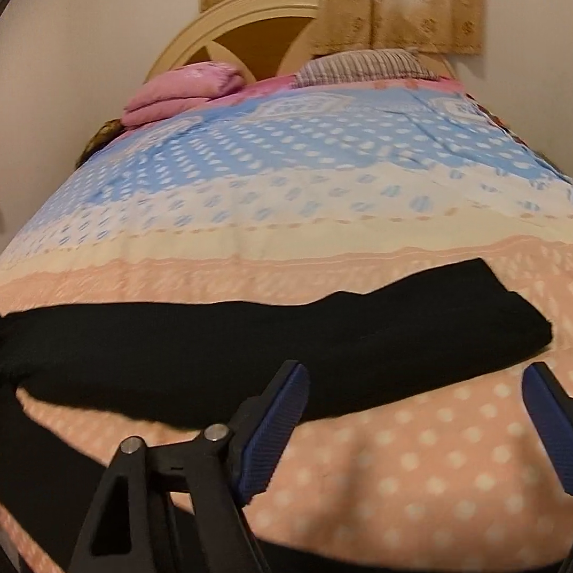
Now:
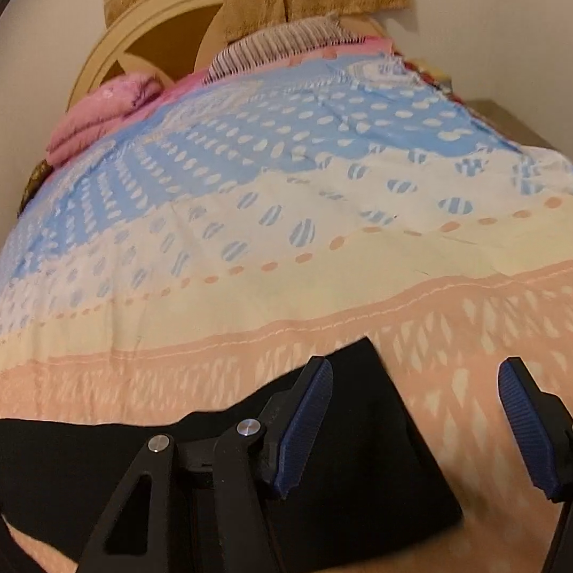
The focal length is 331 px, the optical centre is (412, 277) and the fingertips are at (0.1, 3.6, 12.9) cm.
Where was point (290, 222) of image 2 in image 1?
[409, 196]
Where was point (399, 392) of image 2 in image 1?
[503, 285]
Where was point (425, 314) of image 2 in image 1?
[515, 253]
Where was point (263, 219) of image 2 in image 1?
[384, 191]
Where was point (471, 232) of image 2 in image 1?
[541, 220]
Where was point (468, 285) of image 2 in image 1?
[542, 241]
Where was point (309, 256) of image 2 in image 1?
[428, 217]
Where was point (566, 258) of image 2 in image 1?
out of view
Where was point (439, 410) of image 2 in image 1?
[528, 296]
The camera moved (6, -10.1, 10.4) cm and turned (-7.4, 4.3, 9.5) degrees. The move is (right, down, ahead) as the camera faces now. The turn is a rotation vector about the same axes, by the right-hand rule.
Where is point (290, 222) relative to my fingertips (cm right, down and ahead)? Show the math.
Match in image 1: (409, 196)
Lens distortion: too large to triangulate
Estimated depth ~ 30.2 cm
Right of the camera ~ -11.9 cm
Down from the camera ~ -5.3 cm
Offset = (right, down, depth) - fingertips = (-11.9, -5.3, 30.2) - (0.1, 3.6, 12.9) = (-12.0, -8.9, 17.3) cm
Would closing now pinch that exact spot? no
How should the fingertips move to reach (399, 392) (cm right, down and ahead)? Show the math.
Match in image 1: (503, 285)
Lens distortion: small
Corrected for the turn = (503, 285) rotated by (7.4, -4.3, -9.5) degrees = (474, 230)
Parallax in y = 230 - 392 = -162 px
Pixels from centre = 230 - 277 = -47 px
Depth = (focal length * move down - pixels from centre * move ahead) / parallax = (331 * (-10.1) - (-47) * 10.4) / (-162) = (-3343.1 - (-488.8)) / (-162) = -2854.3 / (-162) = 17.6 cm
Right of the camera ~ -0.7 cm
Down from the camera ~ 6.4 cm
Offset = (right, down, depth) - fingertips = (-0.7, 6.4, 17.6) - (0.1, 3.6, 12.9) = (-0.8, 2.8, 4.7) cm
Would closing now pinch that exact spot? no
